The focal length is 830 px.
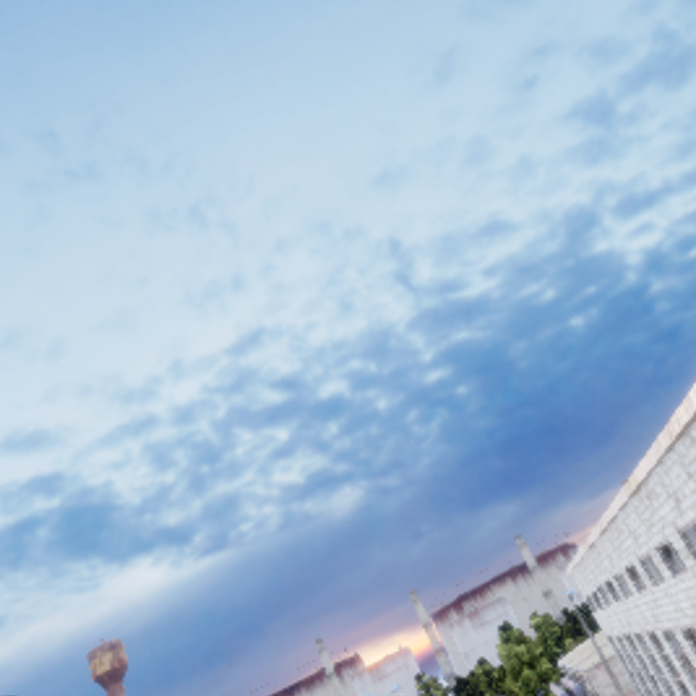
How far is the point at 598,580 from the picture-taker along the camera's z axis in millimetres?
49976

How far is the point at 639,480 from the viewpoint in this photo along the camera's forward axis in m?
26.7

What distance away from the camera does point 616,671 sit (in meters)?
77.6

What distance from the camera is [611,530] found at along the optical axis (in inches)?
1490

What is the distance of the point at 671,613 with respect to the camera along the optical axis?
3456 centimetres

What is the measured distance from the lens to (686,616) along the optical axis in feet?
105
